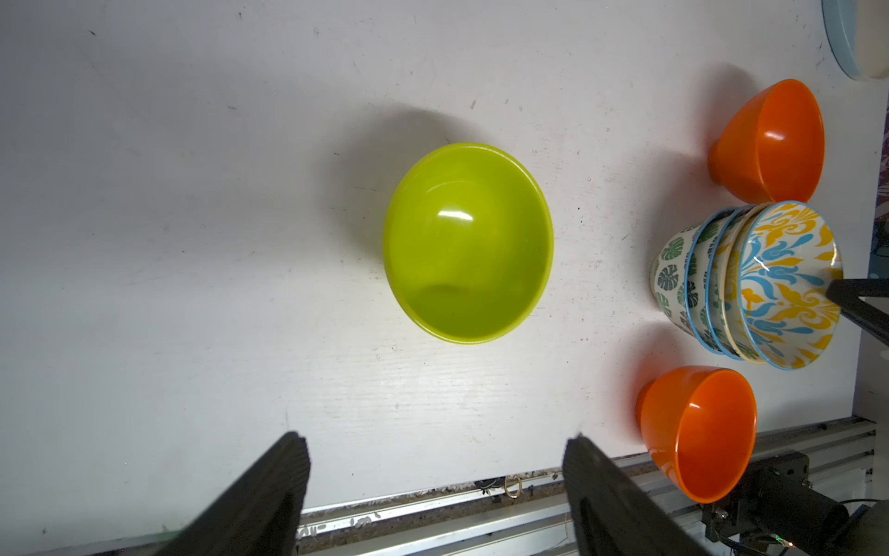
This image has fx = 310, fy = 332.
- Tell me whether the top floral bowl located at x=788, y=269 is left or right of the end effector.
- Right.
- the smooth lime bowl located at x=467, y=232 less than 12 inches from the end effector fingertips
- Yes.
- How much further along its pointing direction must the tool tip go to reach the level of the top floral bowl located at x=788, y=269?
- 17.9 centimetres.
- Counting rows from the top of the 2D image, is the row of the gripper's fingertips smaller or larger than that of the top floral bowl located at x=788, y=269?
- Larger.
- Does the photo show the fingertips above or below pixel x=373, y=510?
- Above.
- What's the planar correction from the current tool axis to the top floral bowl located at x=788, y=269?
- Right 30.3 centimetres, down 3.1 centimetres.
